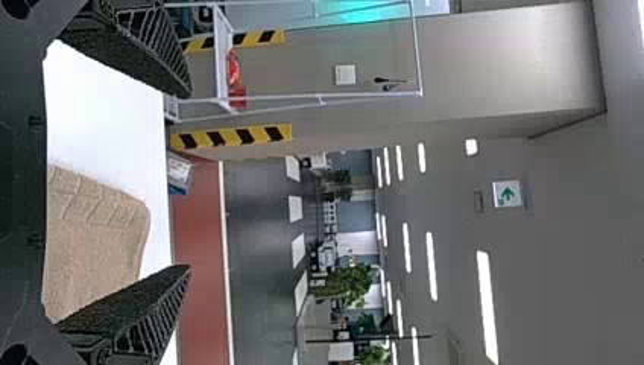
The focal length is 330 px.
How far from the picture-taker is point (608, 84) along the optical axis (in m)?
1.915

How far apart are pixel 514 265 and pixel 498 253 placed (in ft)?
1.037

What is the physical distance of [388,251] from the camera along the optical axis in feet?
27.868

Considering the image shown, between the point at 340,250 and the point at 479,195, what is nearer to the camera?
the point at 479,195

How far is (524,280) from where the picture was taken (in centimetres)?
299.9

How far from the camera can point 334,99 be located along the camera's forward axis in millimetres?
2051

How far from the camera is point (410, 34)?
6.771ft

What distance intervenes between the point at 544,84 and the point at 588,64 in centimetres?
28.2

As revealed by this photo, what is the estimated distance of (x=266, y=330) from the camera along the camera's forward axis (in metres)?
4.223

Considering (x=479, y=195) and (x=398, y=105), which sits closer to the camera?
(x=398, y=105)

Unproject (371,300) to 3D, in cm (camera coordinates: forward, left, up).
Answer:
(942.2, -141.1, -342.2)

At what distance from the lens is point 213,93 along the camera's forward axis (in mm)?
2120

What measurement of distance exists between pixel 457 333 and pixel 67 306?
563.8 centimetres

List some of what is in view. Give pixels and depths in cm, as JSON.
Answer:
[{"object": "towel", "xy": [96, 236], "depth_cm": 37.5}]

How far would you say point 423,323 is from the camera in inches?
282.15

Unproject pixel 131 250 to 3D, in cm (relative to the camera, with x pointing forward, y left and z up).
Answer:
(42.9, 25.1, -9.1)

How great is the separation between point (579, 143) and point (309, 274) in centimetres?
730.9
